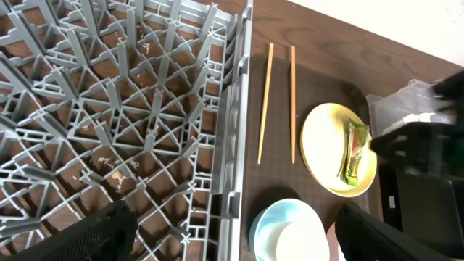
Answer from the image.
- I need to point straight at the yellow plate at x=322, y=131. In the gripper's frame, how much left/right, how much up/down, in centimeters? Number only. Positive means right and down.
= [17.8, 13.7]
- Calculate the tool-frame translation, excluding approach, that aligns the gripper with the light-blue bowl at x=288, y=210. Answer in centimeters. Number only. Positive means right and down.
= [8.5, 19.7]
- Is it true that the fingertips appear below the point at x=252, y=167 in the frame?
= yes
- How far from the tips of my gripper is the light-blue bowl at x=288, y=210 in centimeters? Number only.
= 29.3
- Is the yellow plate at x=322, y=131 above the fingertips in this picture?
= yes
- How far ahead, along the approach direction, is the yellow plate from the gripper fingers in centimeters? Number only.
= 35.2
